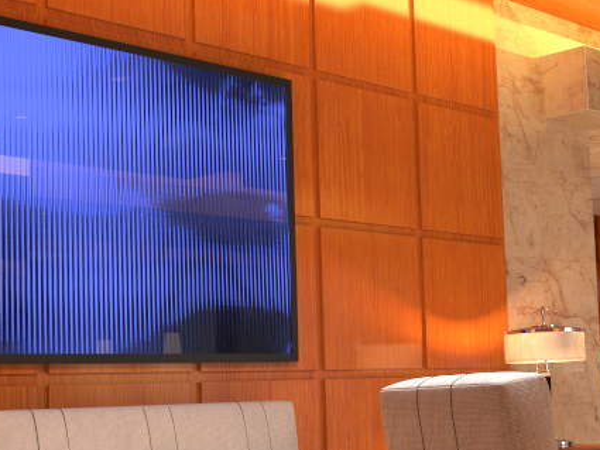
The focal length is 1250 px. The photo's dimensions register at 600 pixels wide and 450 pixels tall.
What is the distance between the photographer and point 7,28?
5.47 m

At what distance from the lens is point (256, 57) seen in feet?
21.3

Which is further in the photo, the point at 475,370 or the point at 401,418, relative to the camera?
the point at 475,370

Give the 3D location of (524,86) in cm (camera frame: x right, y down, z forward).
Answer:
(146, -91, 809)

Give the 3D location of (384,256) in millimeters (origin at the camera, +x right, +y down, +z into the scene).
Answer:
(470, 172, 6931)

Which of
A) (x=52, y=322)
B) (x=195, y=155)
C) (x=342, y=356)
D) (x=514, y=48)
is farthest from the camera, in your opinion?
(x=514, y=48)

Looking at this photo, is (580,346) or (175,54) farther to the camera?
(580,346)

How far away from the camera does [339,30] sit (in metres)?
6.91

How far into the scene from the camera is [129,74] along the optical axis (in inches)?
231

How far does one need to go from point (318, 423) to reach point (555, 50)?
11.0ft

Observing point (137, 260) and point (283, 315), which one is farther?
point (283, 315)

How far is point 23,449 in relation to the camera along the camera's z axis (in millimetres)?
5017

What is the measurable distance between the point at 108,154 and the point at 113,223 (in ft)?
1.02

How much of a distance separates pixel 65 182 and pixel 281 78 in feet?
4.65

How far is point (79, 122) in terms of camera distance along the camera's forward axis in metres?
5.65

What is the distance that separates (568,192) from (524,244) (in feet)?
2.12

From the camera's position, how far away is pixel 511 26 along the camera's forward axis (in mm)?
8070

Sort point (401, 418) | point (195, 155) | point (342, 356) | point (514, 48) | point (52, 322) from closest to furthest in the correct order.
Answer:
point (401, 418), point (52, 322), point (195, 155), point (342, 356), point (514, 48)

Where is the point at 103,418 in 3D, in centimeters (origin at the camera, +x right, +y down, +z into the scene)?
(-80, 80, 530)

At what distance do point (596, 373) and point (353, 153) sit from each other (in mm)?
2602

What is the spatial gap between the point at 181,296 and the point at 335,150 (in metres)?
1.36

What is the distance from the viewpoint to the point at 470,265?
7.43 metres

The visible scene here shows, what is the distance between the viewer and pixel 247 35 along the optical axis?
6.45 m
